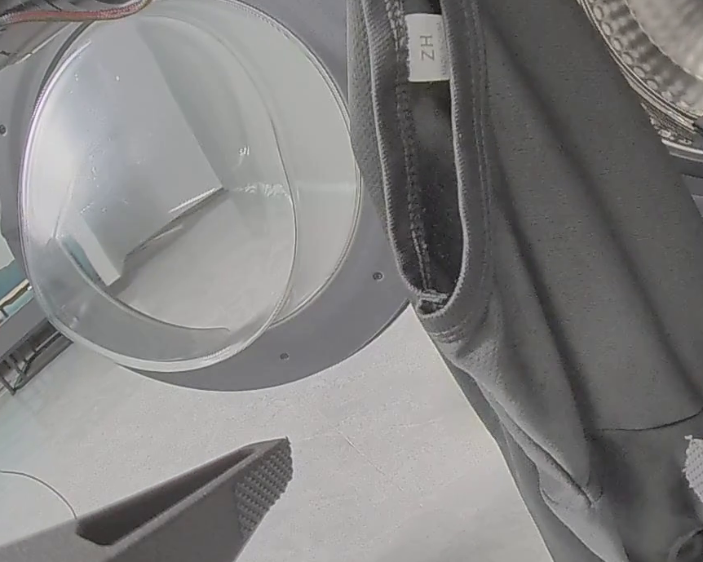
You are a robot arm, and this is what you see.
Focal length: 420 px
[request] Determine whether point (292, 67) is positioned at a distance of less than 61 cm from the camera. Reply YES or NO.
[reply] YES
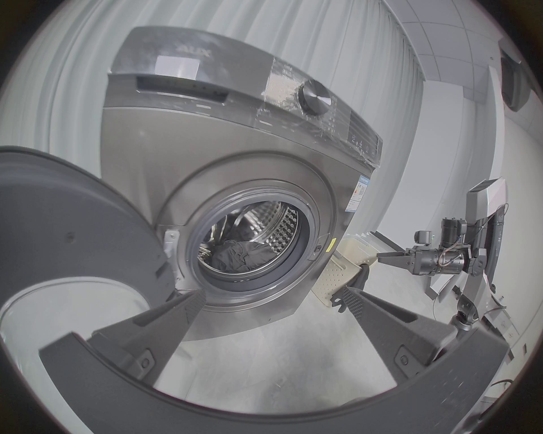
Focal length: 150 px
[request] Determine whether point (356, 231) is positioned at a distance of less than 92 cm from the camera. Reply YES or NO.
[reply] NO
